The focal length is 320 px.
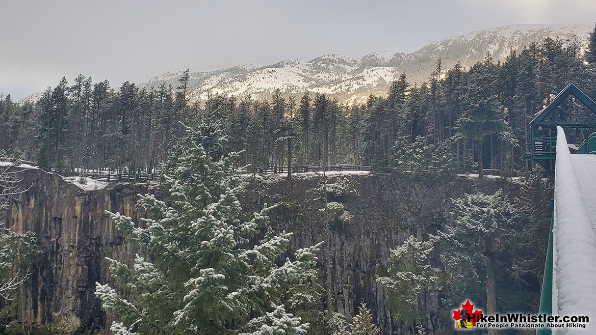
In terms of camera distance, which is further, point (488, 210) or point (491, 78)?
point (491, 78)

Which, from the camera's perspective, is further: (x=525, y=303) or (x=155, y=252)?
(x=525, y=303)

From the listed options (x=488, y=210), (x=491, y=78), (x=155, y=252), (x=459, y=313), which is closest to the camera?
(x=155, y=252)

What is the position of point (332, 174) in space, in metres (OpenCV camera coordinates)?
(4.01, 0.85, 36.69)

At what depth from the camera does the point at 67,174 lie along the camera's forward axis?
37688 mm

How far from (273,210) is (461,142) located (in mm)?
26208

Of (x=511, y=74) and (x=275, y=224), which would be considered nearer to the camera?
(x=275, y=224)

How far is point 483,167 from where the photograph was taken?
4012cm

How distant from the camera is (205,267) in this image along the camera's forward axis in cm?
869

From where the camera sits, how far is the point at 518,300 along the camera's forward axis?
24703 millimetres

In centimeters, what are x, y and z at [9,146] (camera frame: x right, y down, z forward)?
(-4896, -359, 5388)

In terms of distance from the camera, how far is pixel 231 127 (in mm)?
45094

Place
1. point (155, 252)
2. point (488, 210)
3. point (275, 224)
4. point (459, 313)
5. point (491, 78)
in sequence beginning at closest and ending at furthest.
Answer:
1. point (155, 252)
2. point (459, 313)
3. point (488, 210)
4. point (275, 224)
5. point (491, 78)

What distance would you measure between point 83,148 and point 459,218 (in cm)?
5172

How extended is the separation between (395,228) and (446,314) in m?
8.71

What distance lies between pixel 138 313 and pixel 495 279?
27.4 metres

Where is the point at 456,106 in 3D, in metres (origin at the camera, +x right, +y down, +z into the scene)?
(21.25, -8.17, 42.56)

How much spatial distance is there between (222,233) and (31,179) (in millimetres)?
38617

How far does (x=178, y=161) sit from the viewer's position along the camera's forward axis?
11.7 metres

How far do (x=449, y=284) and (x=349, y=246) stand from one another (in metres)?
9.24

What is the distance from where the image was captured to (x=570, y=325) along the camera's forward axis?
57.7 inches

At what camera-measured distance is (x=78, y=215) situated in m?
33.5

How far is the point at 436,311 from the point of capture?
92.2 feet
